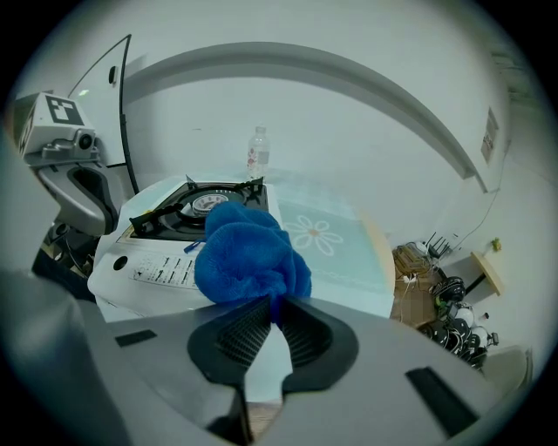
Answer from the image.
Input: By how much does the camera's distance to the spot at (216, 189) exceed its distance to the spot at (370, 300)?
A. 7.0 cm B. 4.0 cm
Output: A
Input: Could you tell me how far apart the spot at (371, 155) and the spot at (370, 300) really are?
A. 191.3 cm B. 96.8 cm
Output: B
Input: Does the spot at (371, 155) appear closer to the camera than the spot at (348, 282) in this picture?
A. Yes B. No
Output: B
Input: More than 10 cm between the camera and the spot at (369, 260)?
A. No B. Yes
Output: B
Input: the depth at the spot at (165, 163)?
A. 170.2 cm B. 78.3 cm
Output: B
